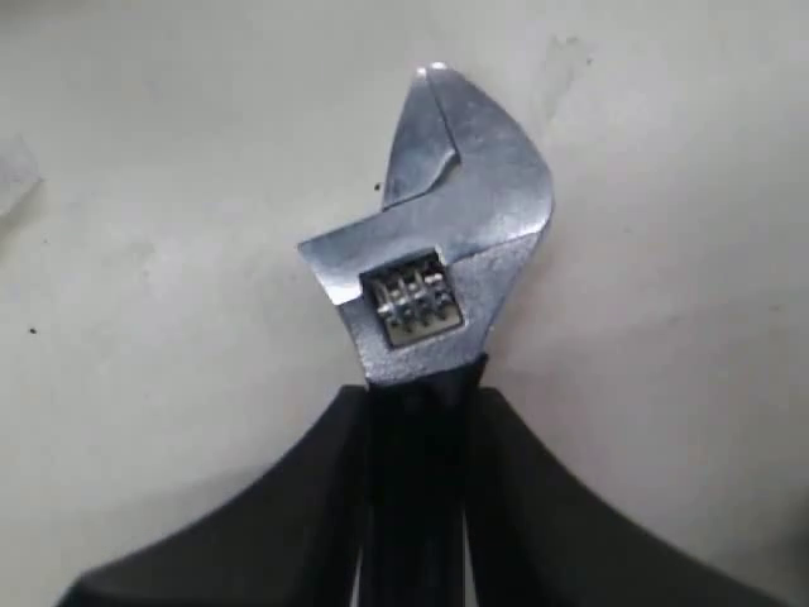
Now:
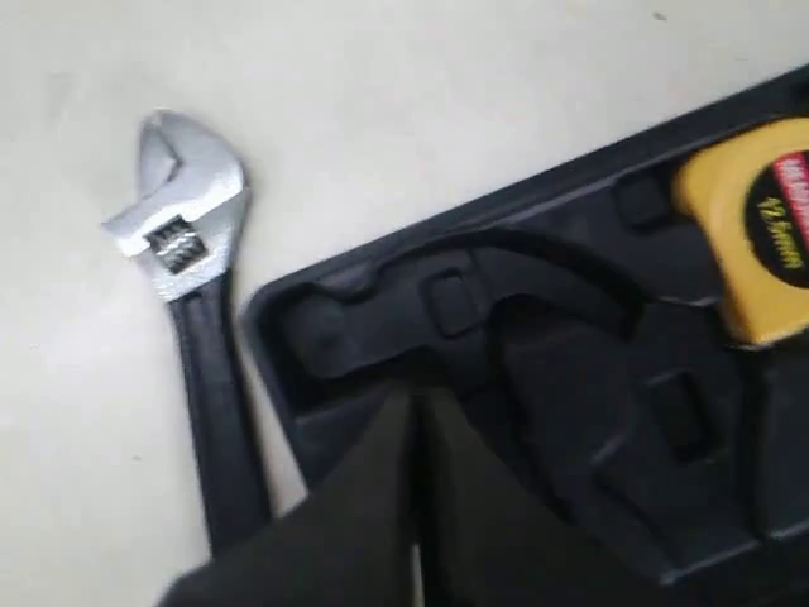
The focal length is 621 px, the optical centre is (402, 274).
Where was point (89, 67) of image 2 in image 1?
[621, 37]
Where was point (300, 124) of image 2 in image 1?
out of view
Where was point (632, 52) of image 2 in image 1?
out of view
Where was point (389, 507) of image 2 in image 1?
on the gripper
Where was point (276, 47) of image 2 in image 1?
out of view
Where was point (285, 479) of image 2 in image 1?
out of view
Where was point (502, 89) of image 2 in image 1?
out of view
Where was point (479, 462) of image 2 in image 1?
on the gripper
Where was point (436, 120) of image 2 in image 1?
out of view
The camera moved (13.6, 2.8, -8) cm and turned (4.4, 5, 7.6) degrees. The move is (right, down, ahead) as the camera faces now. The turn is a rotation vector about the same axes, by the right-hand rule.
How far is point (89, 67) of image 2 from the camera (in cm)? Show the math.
In image 1: (621, 37)
Lens distortion: small
With the camera's turn undone = (621, 37) rotated by (-4.4, -5, -7.6) degrees = (529, 73)
Parallax in x = 529 - 89 = 440 px
Pixels from centre = 529 - 402 = 127 px
Depth = (focal length * move right - pixels from centre * move ahead) / parallax = (621 * 13.6 - 127 * (-8)) / 440 = (8445.6 - (-1016)) / 440 = 9461.6 / 440 = 21.5 cm
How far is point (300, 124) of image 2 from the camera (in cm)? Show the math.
In image 1: out of view, so can't triangulate
Depth by eye: about 22.0 cm
